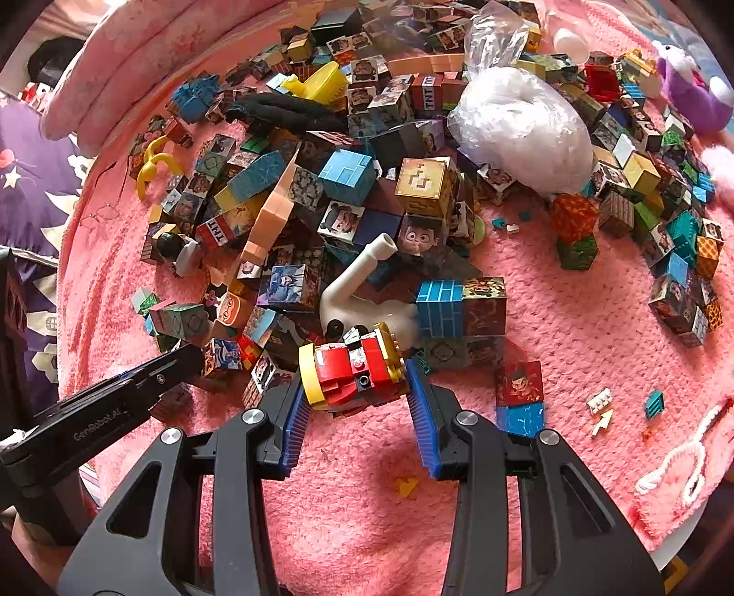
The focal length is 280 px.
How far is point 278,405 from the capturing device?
8.7 centimetres

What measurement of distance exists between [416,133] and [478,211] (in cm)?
6.4

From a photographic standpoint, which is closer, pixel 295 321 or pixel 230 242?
pixel 295 321

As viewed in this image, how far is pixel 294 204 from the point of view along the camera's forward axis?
15.8cm

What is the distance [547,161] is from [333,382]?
13.2 cm

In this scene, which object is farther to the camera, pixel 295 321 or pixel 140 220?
pixel 140 220

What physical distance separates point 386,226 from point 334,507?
0.539 ft

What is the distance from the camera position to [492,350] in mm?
126

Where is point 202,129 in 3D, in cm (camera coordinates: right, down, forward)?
(-20.0, -20.7, 26.8)

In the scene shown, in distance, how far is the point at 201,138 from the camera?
264mm

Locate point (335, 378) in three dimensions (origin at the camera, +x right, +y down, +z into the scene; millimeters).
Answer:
(-10, 28, 95)

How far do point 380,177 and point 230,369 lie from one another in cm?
14.5

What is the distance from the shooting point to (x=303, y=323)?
0.152m

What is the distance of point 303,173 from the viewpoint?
0.470 feet

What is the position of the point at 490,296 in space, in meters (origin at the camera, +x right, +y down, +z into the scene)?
(0.055, 0.000, 0.114)

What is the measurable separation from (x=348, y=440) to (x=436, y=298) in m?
0.094

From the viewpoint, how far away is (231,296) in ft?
0.590

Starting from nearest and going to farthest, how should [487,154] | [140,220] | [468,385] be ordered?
[487,154], [468,385], [140,220]

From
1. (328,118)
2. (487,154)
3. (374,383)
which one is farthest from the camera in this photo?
(328,118)

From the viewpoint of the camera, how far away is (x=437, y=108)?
6.25 inches

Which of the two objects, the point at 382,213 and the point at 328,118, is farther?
the point at 328,118

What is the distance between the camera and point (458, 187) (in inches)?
5.83

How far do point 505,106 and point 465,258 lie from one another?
9.1 centimetres
